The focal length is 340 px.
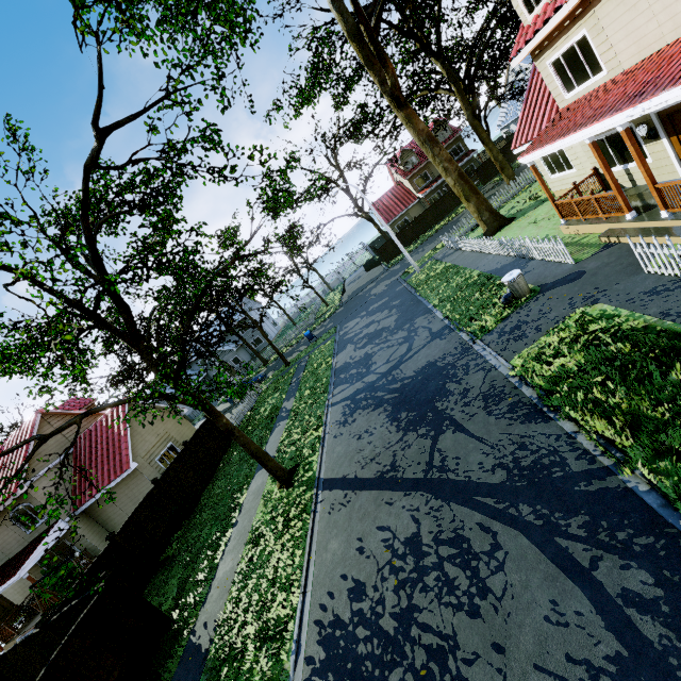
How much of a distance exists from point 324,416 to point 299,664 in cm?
971

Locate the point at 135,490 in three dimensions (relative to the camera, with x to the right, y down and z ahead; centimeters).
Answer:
(-1231, 899, 2047)

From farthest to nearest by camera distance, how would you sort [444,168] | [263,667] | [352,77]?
[352,77] → [444,168] → [263,667]

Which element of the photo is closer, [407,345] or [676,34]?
[676,34]

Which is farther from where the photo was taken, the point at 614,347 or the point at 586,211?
the point at 586,211

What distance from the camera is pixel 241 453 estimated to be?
61.5ft

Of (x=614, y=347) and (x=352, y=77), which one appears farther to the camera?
(x=352, y=77)

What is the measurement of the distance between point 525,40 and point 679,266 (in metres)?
8.73

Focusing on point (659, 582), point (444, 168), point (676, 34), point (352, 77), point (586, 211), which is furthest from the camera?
point (352, 77)

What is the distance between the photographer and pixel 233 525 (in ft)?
42.1

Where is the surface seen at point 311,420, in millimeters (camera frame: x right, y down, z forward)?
(-1391, 3819, 16188)

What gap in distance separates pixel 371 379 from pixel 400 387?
2743mm

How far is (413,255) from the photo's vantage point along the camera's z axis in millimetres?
34094

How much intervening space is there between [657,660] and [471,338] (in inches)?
369

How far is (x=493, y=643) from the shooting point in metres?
4.75

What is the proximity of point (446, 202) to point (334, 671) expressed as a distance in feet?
138

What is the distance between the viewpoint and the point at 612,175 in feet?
32.1

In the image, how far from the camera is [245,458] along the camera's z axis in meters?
17.8

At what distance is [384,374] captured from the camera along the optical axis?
1498cm

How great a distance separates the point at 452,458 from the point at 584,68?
12.4 m

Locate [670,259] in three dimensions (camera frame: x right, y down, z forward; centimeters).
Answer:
(734, -181, 756)

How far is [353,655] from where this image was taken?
5934 mm

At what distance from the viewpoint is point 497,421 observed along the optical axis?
8094mm
